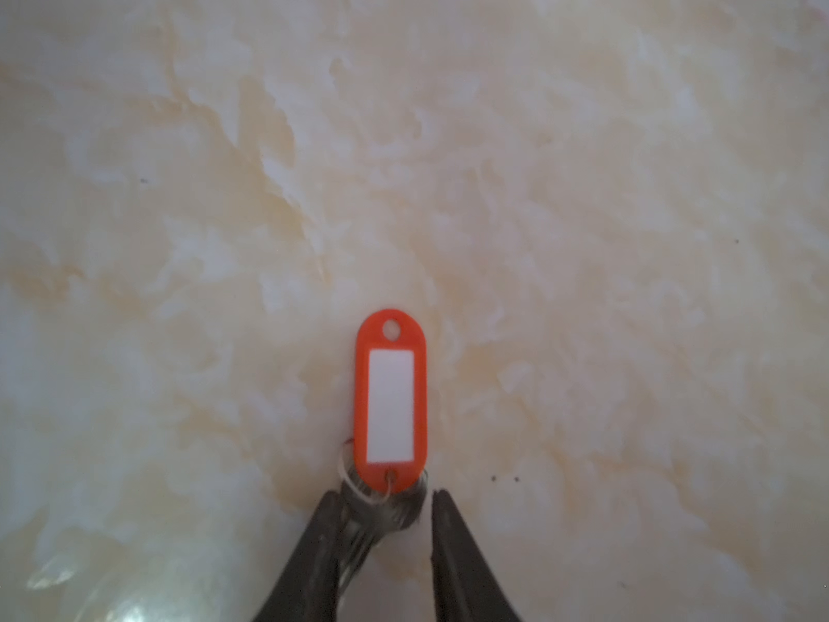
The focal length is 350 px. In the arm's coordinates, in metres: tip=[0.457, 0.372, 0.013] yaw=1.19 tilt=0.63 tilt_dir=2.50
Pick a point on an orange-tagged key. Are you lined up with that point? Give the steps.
Orange-tagged key: at (389, 421)
Where the gripper would land if lowered straight down: (380, 508)
Error right in the image ≈ 0.003 m
Error up in the image ≈ 0.022 m
Image right, in the arm's axes = (cos(yaw), sin(yaw)) = (cos(1.19), sin(1.19)) = (0.372, 0.928)
Image up, in the arm's axes = (-sin(yaw), cos(yaw)) = (-0.928, 0.372)
Move = error right × image right + error up × image up = 0.003 × (0.372, 0.928) + 0.022 × (-0.928, 0.372) = (-0.019, 0.011) m
Goal = tip + move = (0.457, 0.372) + (-0.019, 0.011) = (0.438, 0.383) m
Distance to move = √((-0.019)² + 0.011²) = 0.022 m
Lined up (within 0.02 m)? 0.022 ≥ 0.02, so no
